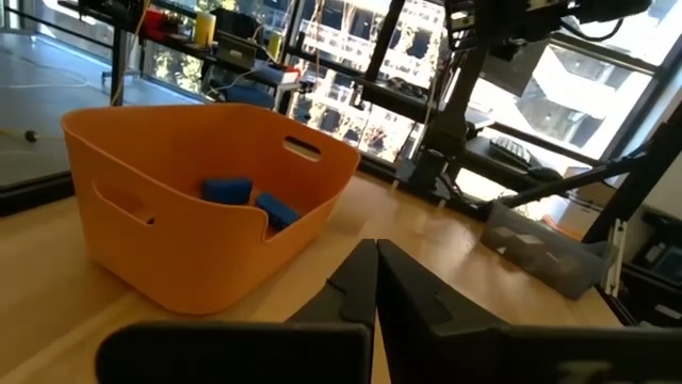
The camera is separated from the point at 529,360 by 0.035 meters.
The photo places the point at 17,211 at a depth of 0.329 meters.
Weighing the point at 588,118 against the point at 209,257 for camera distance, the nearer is the point at 209,257.
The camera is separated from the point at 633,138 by 3.092 meters.
